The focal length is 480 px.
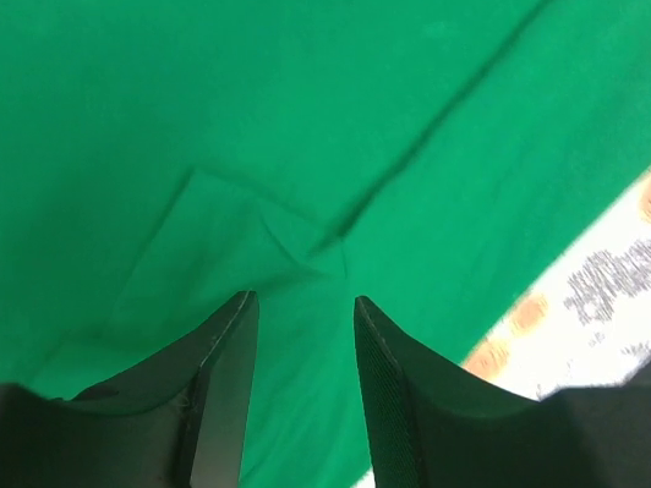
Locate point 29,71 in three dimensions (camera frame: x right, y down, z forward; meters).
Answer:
(-0.101, -0.059, 0.158)

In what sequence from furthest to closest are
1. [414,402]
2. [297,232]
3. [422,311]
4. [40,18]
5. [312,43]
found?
[422,311], [297,232], [312,43], [40,18], [414,402]

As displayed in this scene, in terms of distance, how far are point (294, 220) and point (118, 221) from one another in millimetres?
72

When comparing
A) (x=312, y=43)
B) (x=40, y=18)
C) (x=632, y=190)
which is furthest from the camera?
(x=632, y=190)

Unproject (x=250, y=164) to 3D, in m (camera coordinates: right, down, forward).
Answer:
(-0.031, -0.033, 0.196)

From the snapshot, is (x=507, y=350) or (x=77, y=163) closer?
(x=77, y=163)

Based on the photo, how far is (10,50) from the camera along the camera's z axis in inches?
6.06

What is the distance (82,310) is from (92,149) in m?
0.067

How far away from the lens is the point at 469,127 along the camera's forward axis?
224mm

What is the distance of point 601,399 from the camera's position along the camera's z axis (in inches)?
1.34

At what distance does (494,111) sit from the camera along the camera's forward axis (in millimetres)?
225

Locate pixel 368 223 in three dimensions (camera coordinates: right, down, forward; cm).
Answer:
(2.0, -1.0, 22.4)

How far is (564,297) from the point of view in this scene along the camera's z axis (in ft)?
0.949

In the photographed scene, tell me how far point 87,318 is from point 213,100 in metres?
0.104

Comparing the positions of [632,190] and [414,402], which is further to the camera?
[632,190]

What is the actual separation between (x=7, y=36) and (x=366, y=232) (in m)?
0.157

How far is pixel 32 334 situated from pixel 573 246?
276mm

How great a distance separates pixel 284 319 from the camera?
0.740ft

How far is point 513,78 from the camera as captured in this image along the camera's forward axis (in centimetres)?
22.2

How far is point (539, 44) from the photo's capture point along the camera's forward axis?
22.0 centimetres

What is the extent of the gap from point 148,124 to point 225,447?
0.126m

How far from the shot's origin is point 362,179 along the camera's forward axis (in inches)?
8.47

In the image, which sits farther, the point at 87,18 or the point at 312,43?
the point at 312,43
